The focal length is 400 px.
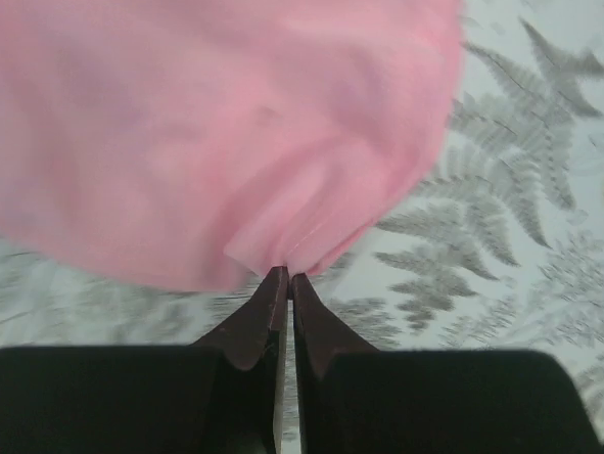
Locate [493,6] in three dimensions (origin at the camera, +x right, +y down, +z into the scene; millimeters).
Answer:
(83, -96, 175)

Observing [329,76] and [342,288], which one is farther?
[342,288]

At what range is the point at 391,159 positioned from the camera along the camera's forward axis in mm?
183

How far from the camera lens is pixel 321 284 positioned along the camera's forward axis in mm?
207

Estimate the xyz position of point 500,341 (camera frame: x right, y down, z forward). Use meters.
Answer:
(0.111, 0.064, 0.224)

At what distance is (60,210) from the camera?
181 millimetres

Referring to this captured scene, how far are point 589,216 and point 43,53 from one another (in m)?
0.268

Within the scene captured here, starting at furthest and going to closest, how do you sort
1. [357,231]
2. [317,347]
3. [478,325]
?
[478,325], [357,231], [317,347]

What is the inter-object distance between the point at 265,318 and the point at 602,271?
8.24 inches

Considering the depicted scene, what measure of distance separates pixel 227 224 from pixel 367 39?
0.102m

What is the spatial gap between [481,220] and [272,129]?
0.114 metres

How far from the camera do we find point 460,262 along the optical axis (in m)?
0.209

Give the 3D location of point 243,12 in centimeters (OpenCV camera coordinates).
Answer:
(-2.4, -8.9, 16.6)

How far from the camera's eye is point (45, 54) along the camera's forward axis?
0.165 metres

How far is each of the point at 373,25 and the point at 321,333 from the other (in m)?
0.140

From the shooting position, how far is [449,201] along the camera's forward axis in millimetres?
199

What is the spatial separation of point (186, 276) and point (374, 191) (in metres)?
0.099

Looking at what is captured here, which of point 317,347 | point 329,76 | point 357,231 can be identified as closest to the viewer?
point 317,347

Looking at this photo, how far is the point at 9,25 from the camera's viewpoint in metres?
0.161

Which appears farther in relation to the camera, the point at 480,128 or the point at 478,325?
the point at 478,325

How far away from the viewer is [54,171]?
0.178 metres

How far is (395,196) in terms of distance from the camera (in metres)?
0.191
